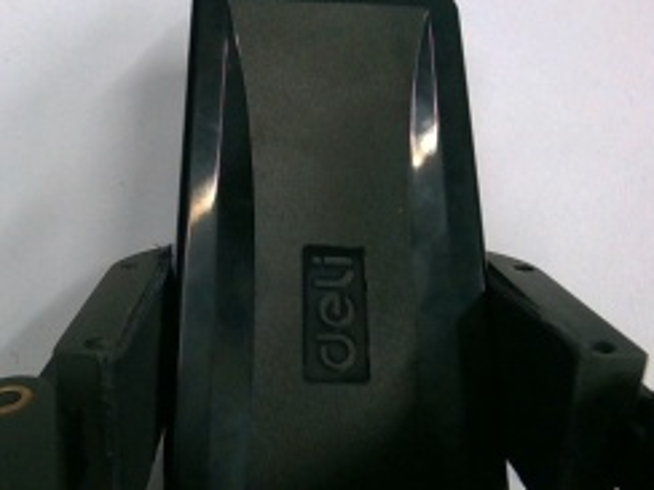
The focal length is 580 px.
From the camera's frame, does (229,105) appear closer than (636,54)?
Yes

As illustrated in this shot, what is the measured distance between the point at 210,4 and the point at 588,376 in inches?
3.01

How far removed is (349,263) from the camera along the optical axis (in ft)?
0.274

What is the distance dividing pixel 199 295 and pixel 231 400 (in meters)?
0.015

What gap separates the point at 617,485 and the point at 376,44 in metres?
0.070

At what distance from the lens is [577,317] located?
0.074 m

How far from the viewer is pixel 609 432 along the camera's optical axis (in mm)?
68

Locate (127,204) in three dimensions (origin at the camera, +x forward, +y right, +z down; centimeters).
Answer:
(12.5, -4.4, -0.9)

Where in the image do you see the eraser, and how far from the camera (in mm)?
(325, 245), 84 mm

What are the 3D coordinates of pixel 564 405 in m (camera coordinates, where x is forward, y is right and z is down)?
(0.069, 0.027, 0.018)

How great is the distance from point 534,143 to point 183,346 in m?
0.103

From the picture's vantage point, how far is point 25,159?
0.409 ft

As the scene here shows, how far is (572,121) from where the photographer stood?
0.148m

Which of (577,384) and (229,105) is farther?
(229,105)

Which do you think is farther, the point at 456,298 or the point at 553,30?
the point at 553,30

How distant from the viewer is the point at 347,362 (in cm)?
7.9

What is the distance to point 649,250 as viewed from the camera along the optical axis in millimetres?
140

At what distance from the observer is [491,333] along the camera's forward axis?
0.083m
